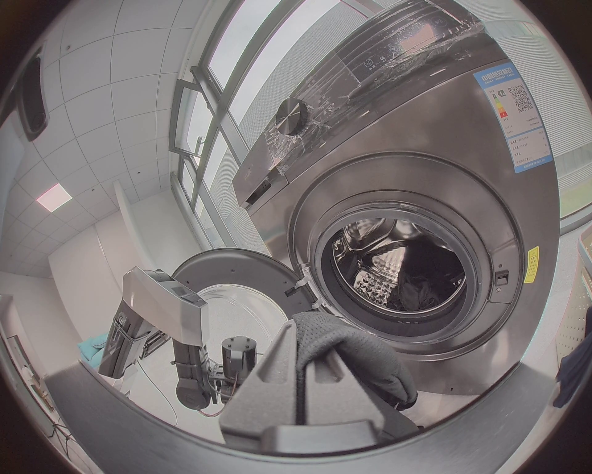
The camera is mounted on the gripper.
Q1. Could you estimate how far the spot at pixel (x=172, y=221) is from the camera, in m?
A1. Depth: 3.130 meters.

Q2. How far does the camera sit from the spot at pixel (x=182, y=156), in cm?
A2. Its depth is about 240.7 centimeters.

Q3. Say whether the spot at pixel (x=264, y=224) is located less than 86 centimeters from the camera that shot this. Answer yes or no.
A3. Yes.

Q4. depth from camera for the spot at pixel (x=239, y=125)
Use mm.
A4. It's about 1337 millimeters away.

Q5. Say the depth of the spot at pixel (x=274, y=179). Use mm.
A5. That's 304 millimeters.

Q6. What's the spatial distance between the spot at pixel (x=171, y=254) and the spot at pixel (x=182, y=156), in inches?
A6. 82.3 inches or so.

